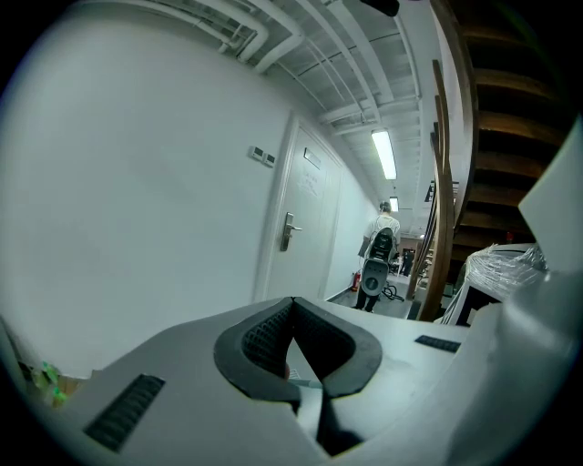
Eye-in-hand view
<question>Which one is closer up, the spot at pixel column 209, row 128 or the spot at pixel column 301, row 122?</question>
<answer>spot at pixel column 209, row 128</answer>
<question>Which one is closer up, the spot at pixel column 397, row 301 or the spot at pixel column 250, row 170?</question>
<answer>spot at pixel column 250, row 170</answer>
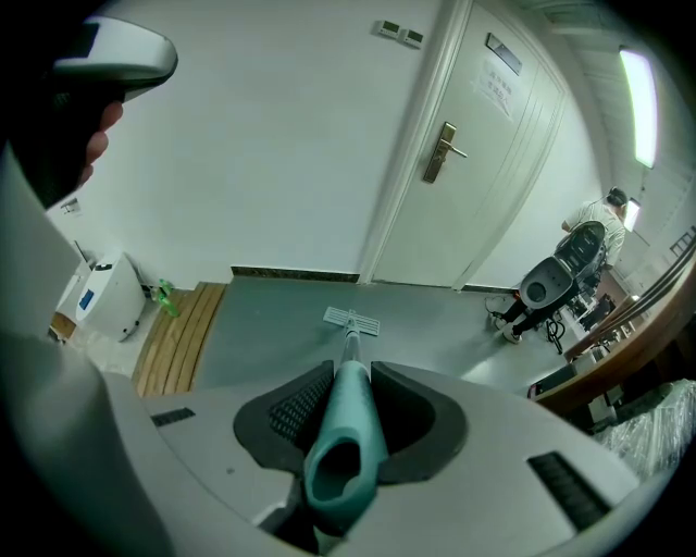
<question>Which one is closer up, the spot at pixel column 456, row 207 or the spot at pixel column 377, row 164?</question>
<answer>spot at pixel column 377, row 164</answer>
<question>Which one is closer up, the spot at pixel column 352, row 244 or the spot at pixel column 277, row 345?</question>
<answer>spot at pixel column 277, row 345</answer>
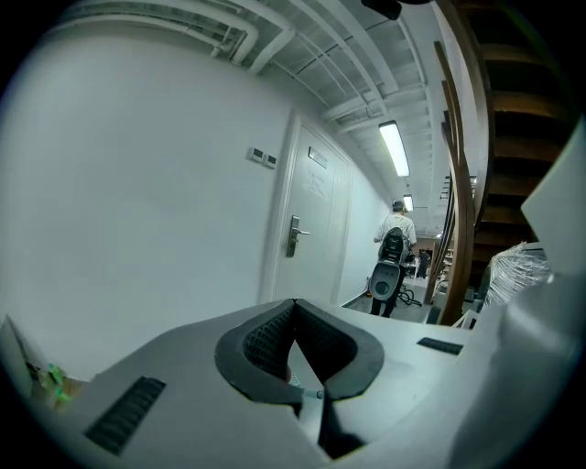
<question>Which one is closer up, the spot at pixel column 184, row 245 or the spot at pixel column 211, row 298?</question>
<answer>spot at pixel column 184, row 245</answer>
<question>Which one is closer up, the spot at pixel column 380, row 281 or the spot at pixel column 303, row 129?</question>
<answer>spot at pixel column 303, row 129</answer>
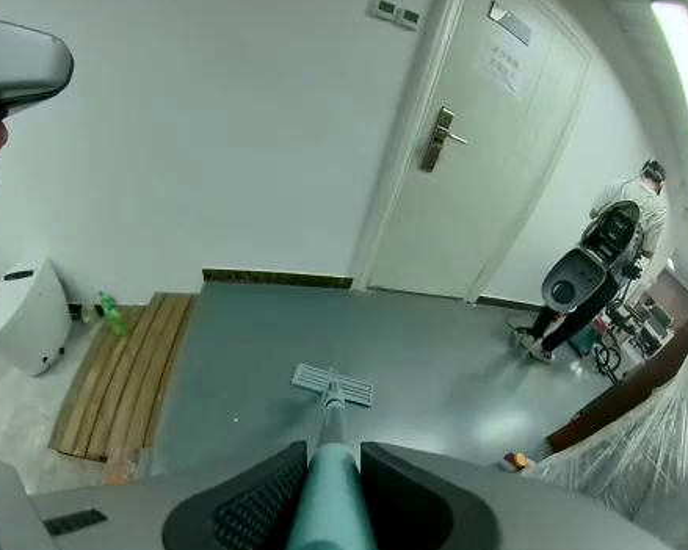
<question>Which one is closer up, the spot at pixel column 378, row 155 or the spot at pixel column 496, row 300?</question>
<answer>spot at pixel column 378, row 155</answer>
